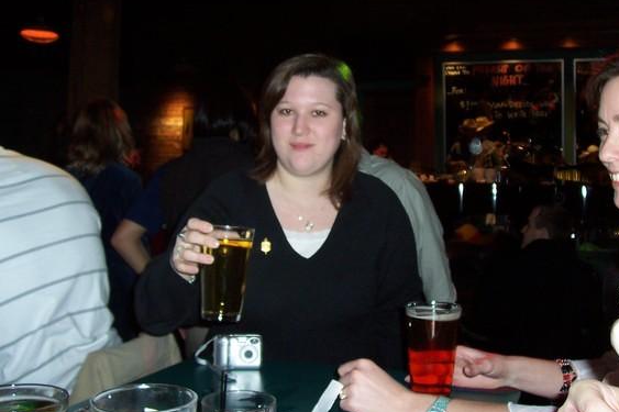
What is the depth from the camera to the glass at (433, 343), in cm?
117.0
